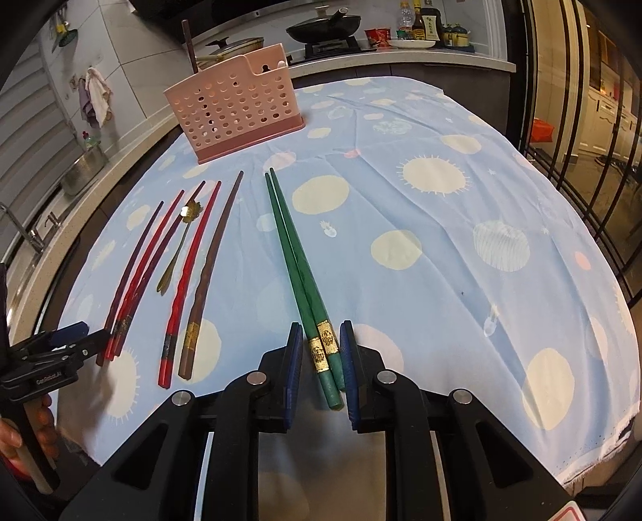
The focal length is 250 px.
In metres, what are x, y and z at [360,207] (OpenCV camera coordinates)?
(0.030, -0.050, 0.195)

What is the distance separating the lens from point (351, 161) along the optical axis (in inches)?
9.51

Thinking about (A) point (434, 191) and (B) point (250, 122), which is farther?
(B) point (250, 122)

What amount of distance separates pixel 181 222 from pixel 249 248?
124mm

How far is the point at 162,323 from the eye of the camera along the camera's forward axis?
0.17m

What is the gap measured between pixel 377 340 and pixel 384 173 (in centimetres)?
16.0

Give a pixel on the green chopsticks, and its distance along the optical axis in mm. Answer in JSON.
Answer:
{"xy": [299, 276], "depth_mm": 164}

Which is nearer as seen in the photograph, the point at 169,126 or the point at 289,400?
the point at 289,400

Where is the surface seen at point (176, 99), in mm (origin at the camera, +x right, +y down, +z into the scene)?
(-216, -253, 256)

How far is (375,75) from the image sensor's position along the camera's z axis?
0.64m

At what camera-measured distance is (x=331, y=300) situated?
14.9 cm

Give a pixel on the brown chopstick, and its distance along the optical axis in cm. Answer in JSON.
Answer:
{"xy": [203, 282], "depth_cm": 18.2}

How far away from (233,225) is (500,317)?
0.730 feet

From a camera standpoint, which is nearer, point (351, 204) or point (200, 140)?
point (351, 204)

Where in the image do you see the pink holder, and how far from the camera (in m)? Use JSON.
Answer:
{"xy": [235, 112], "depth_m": 0.299}

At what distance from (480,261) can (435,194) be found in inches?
2.96

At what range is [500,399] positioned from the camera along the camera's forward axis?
89 millimetres

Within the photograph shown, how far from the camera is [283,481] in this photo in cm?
8.9

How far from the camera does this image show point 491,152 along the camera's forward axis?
215 mm

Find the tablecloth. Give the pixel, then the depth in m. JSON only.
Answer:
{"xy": [441, 249], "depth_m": 0.153}

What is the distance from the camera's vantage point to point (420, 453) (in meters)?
0.04
